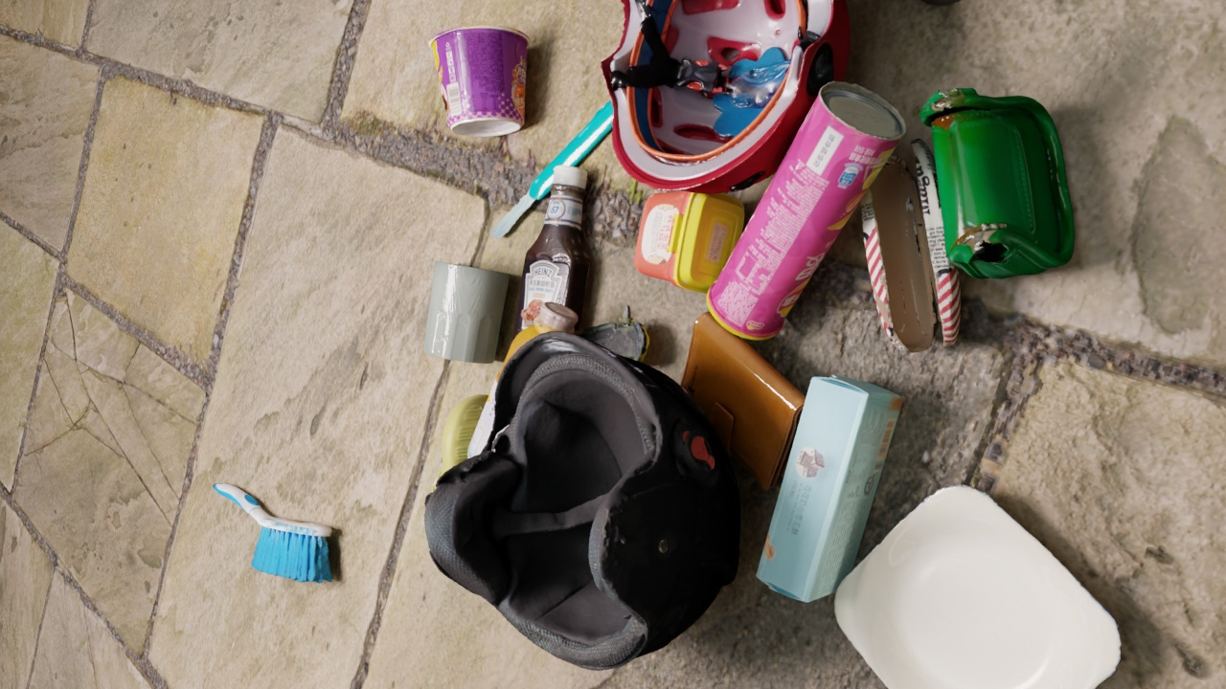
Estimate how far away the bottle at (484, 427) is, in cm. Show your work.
Opposite edges: (574, 314), (466, 456)
Physical size ≈ 17.8 cm
Apparent size = √((574 - 466)² + (456 - 314)²) = 178 px
Focal length ≈ 880 px
Distance from the camera = focal length × physical size / apparent size = 880 × 17.8 / 178 = 88.0 cm
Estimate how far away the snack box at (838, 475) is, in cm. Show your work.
Opposite edges: (861, 381), (795, 600)
Physical size ≈ 18.4 cm
Apparent size = √((861 - 795)² + (600 - 381)²) = 229 px
Distance from the camera = focal length × physical size / apparent size = 880 × 18.4 / 229 = 70.7 cm
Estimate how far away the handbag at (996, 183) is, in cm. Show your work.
Opposite edges: (970, 88), (1007, 278)
Physical size ≈ 13.7 cm
Apparent size = √((1007 - 970)² + (278 - 88)²) = 194 px
Distance from the camera = focal length × physical size / apparent size = 880 × 13.7 / 194 = 62.1 cm
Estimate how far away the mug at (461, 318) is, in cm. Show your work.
Opposite edges: (472, 267), (459, 361)
Physical size ≈ 10.8 cm
Apparent size = √((472 - 459)² + (361 - 267)²) = 95 px
Distance from the camera = focal length × physical size / apparent size = 880 × 10.8 / 95 = 100.0 cm
